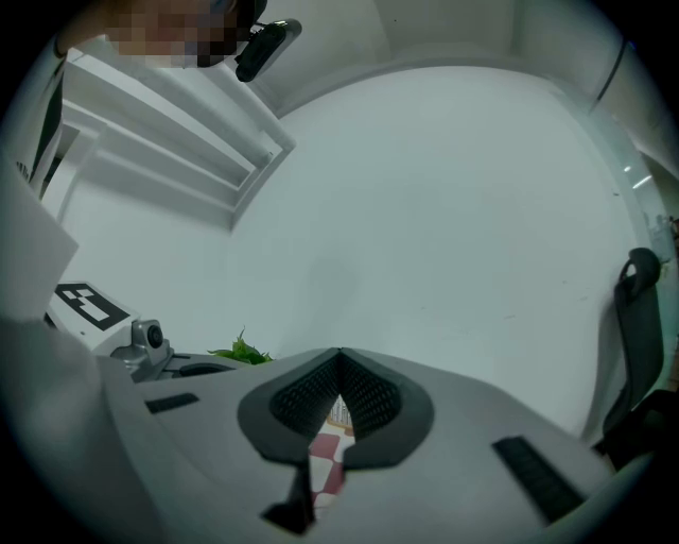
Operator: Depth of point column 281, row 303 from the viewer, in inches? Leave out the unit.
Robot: 24.3
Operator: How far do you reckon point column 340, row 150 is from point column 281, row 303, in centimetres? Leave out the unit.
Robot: 71.6
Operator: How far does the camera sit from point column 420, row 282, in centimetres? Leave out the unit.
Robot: 42.9
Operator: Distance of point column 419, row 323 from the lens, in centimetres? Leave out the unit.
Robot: 41.2
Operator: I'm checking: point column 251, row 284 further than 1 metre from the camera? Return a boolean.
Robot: False
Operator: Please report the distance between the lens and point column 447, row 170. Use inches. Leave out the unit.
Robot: 17.0
